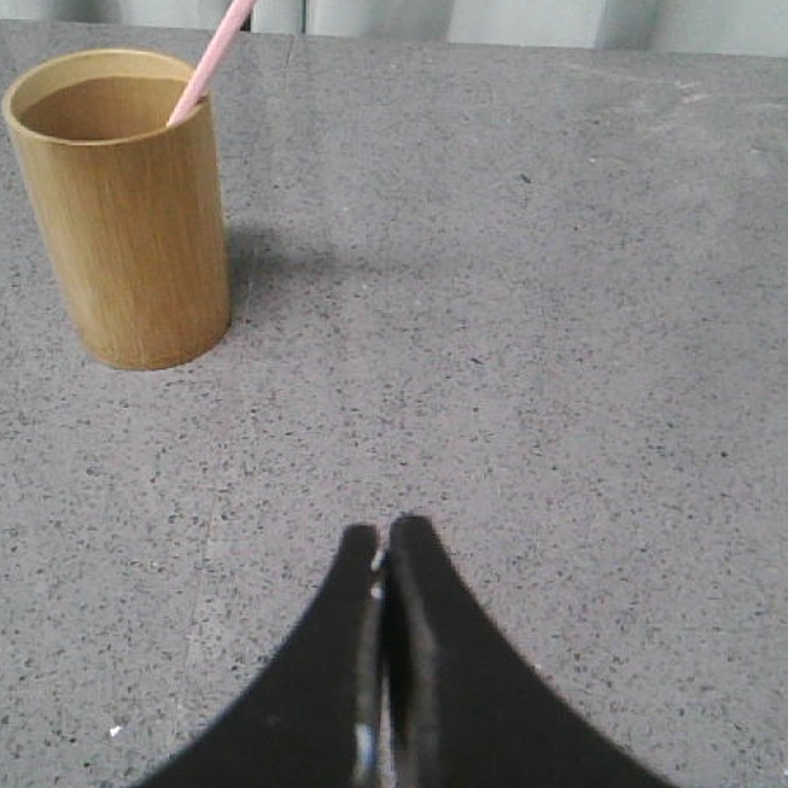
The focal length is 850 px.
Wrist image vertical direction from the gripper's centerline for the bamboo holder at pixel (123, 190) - up
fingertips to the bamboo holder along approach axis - 24 cm
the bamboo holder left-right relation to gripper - left
